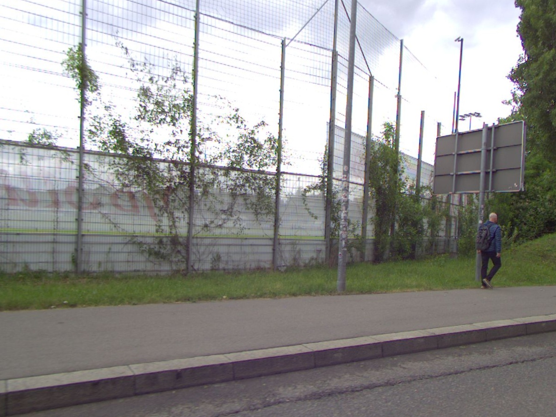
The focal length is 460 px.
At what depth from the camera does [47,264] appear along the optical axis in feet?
30.4

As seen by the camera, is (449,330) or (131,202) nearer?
(449,330)

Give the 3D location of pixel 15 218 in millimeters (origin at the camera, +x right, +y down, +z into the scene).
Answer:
(-5175, 186, 8952)

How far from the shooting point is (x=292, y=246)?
1285cm

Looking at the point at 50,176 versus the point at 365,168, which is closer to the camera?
the point at 50,176

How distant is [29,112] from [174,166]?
123 inches

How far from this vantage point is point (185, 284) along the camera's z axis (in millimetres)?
8753

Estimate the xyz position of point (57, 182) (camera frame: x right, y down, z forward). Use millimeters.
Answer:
(-4532, -516, 9393)

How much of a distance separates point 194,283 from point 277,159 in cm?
485

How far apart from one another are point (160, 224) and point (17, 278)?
3.14m

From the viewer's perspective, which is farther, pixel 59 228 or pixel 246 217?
pixel 246 217

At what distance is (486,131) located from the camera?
13.4m

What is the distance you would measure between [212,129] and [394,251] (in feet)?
32.0

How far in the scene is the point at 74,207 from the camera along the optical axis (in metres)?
9.58

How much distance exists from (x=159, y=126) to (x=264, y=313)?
230 inches

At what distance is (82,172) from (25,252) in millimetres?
1917

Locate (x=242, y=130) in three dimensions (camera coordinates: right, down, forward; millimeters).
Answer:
(-925, -1922, 11913)

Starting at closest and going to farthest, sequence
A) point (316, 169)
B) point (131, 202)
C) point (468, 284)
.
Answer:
point (131, 202) → point (468, 284) → point (316, 169)

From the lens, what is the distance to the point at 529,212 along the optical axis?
1015 inches

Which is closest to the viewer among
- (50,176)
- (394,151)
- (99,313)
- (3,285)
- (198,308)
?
(99,313)

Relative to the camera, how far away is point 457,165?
46.6 feet

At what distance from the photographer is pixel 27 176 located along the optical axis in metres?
9.12

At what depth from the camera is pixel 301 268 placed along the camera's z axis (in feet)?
41.4
